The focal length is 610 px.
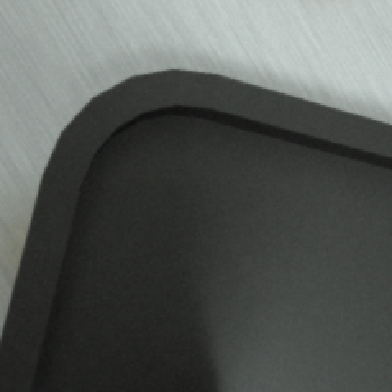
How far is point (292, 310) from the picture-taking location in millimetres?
125

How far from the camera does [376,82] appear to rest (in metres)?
0.14

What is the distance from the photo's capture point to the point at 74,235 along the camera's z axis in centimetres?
11.7

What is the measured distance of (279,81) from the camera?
133 millimetres

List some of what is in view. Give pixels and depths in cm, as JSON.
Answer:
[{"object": "tray", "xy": [302, 307], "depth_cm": 12.6}]

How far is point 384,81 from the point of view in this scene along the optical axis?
0.14 m

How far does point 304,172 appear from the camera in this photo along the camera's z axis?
0.13 meters

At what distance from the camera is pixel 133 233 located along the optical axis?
12.0cm

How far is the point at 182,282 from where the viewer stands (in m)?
0.12
